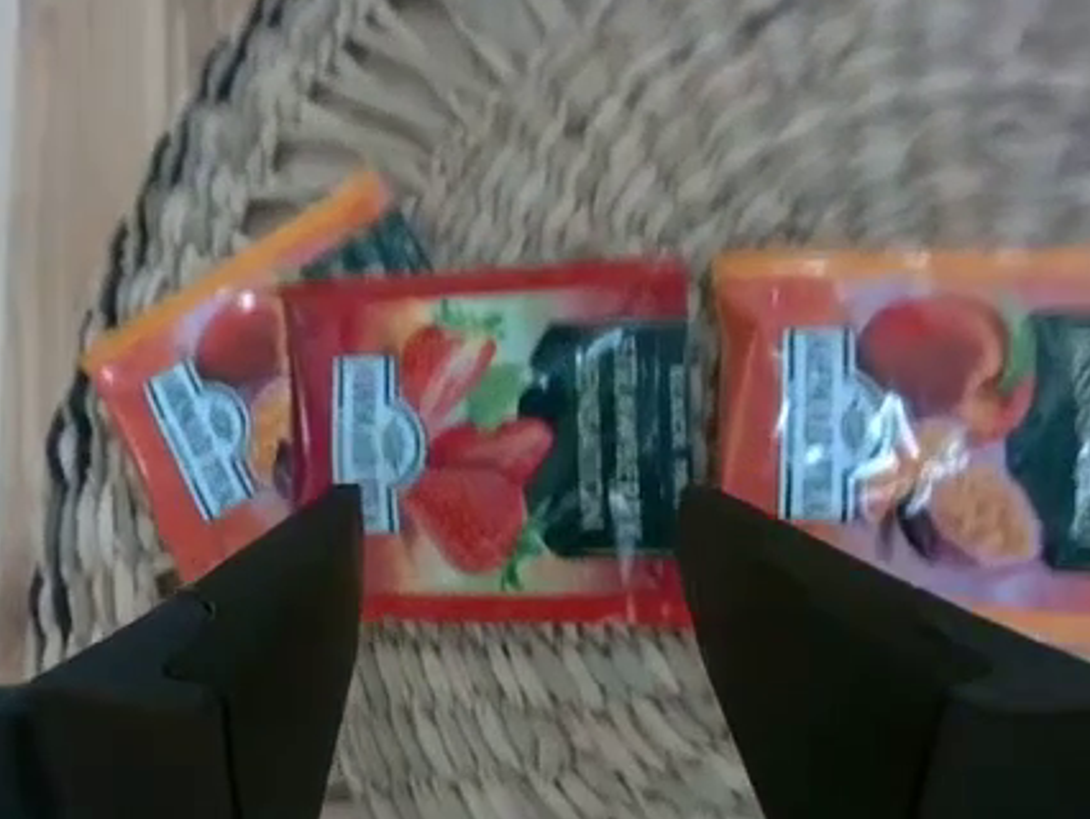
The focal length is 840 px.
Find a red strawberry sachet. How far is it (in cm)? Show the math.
Position in the image: (495, 382)
Edge pixels: (297, 456), (691, 439)
Size in pixels = √((691 - 297)² + (456 - 439)²) = 394 px
Physical size ≈ 7.2 cm
Distance from the camera = focal length × physical size / size in pixels = 840 × 7.2 / 394 = 15.4 cm
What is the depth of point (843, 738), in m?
0.07
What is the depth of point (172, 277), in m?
0.18
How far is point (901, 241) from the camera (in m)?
0.15
